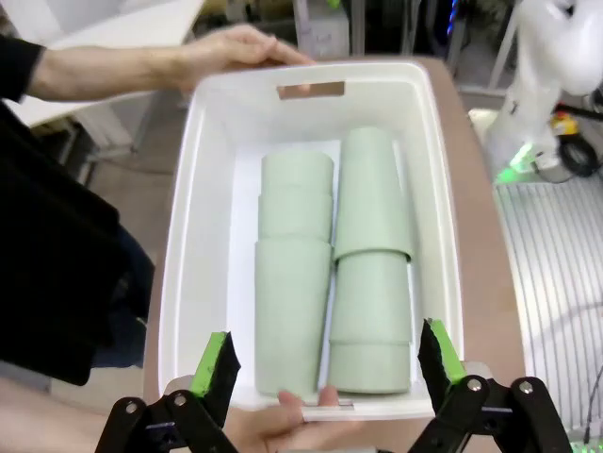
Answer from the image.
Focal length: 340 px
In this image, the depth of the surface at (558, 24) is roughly 42.1 centimetres.
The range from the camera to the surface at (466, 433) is 7.4 centimetres.
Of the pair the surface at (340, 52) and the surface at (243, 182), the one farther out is the surface at (340, 52).
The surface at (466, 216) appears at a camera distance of 55.0 centimetres.
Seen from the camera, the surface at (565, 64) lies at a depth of 43.4 centimetres.
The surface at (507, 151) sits 71.3 centimetres from the camera.
